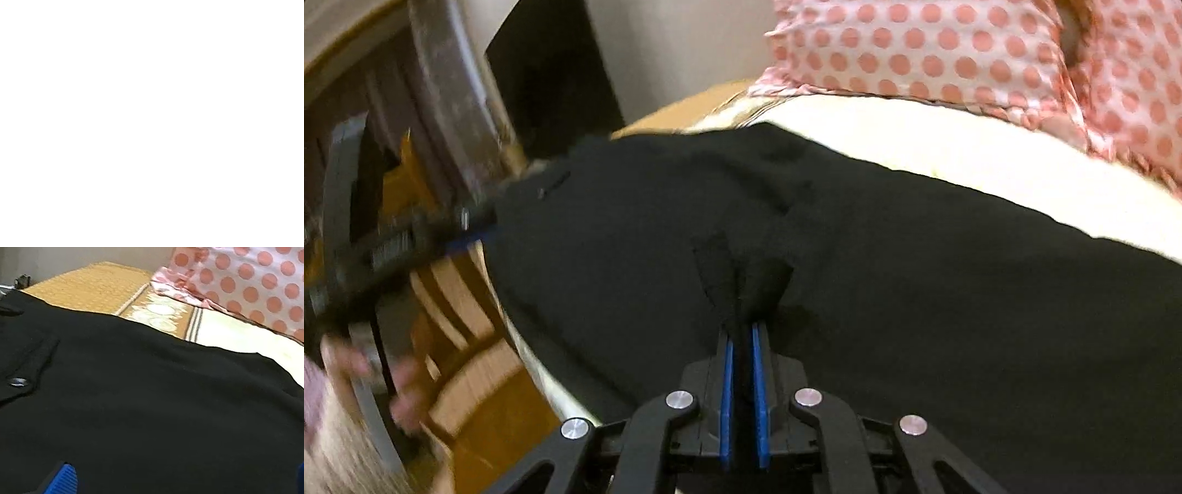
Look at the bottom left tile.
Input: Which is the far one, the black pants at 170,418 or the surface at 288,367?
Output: surface at 288,367
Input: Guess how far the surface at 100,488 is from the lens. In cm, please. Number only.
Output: 14.0
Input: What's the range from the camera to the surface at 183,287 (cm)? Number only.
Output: 54.1
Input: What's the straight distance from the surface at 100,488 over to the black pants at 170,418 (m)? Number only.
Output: 0.076
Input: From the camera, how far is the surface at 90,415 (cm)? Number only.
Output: 18.0
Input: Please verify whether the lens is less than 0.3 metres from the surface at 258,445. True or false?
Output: true
